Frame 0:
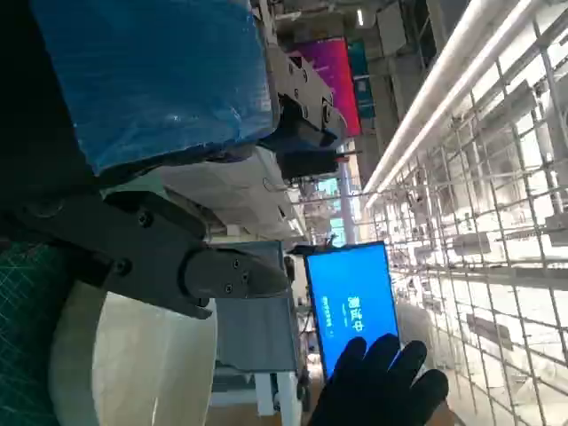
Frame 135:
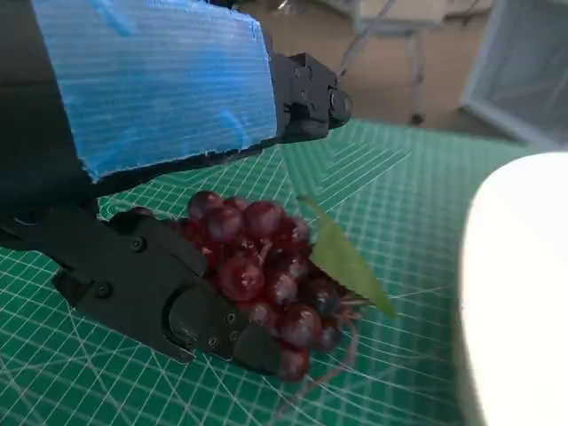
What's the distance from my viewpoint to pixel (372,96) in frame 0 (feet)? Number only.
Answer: 16.7
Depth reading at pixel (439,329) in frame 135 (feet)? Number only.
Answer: 0.6
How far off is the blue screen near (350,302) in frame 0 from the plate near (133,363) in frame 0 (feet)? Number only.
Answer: 4.0
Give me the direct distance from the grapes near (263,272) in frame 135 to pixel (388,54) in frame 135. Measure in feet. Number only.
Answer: 9.2
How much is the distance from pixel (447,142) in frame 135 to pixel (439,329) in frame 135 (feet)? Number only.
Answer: 0.6
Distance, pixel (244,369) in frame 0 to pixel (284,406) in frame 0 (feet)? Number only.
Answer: 0.9
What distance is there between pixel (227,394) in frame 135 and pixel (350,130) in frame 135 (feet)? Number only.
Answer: 0.8
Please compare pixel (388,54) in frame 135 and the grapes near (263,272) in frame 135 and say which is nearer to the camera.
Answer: grapes near (263,272) in frame 135
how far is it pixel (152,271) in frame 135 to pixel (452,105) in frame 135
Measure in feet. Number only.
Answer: 7.4
